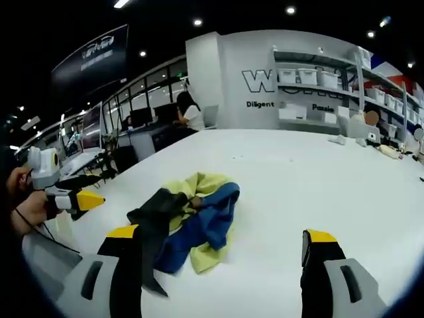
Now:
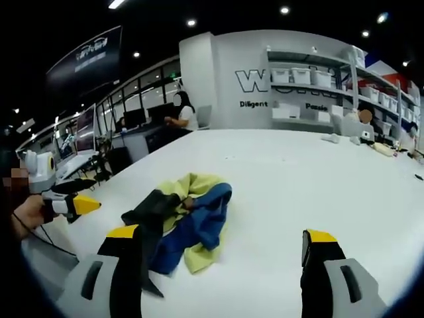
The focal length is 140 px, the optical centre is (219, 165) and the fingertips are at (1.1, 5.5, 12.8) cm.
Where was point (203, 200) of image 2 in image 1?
[210, 200]
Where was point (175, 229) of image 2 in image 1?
[182, 228]
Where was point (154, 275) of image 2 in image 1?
[159, 274]
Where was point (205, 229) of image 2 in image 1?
[213, 228]
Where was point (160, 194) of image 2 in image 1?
[167, 193]
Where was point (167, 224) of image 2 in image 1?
[173, 223]
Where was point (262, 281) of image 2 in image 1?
[267, 282]
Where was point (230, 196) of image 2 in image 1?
[238, 196]
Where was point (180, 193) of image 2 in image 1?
[187, 192]
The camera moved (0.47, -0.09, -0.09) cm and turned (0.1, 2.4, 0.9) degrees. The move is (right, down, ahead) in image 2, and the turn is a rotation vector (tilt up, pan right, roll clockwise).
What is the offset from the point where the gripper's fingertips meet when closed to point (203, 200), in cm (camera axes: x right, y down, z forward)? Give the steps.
Same point in image 1: (210, 200)
Lens distortion: small
With the camera's turn undone = (210, 200) rotated by (-0.1, -2.4, -0.9) degrees = (205, 201)
Shift in x = 205 - 203 = 2 px, too small to triangulate
Depth by eye ≈ 23.9 cm
Right of the camera ≈ -2.9 cm
Down from the camera ≈ 6.2 cm
Offset = (right, down, depth) - fingertips = (-2.9, 6.2, 23.9) - (1.1, 5.5, 12.8) = (-4.0, 0.7, 11.1) cm
Would closing now pinch that exact spot? no
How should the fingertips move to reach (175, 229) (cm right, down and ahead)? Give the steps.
Same point in image 1: (182, 228)
Lens distortion: too large to triangulate
Depth by eye ≈ 24.7 cm
Right of the camera ≈ -8.7 cm
Down from the camera ≈ 12.7 cm
Offset = (right, down, depth) - fingertips = (-8.7, 12.7, 24.7) - (1.1, 5.5, 12.8) = (-9.8, 7.2, 11.9) cm
Would closing now pinch that exact spot? no
